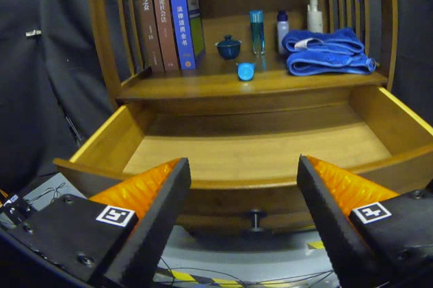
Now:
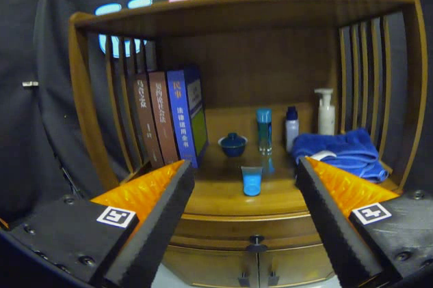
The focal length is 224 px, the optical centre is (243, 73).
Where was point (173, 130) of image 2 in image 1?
[173, 29]
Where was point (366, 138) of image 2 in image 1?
[351, 34]
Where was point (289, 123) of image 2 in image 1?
[280, 23]
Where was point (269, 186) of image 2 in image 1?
[262, 75]
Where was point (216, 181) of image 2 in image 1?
[212, 75]
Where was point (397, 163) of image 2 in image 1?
[382, 51]
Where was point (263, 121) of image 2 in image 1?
[255, 21]
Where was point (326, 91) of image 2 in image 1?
out of view
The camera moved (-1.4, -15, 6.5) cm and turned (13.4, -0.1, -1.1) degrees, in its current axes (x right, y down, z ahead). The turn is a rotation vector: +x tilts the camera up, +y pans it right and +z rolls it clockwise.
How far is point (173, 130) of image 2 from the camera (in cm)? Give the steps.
In image 1: (173, 29)
Lens distortion: too large to triangulate
Estimated depth ~ 47.9 cm
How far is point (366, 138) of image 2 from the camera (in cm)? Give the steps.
In image 1: (351, 34)
Lens distortion: too large to triangulate
Estimated depth ~ 40.8 cm
